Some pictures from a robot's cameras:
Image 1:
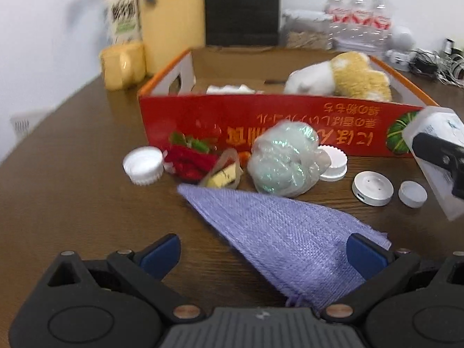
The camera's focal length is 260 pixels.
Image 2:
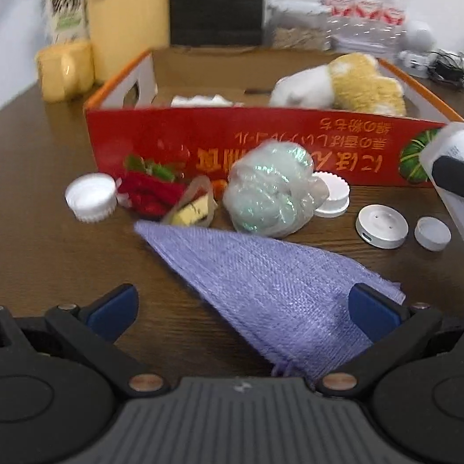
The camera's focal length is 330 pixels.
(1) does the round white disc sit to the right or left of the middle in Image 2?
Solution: right
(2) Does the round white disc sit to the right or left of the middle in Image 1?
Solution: right
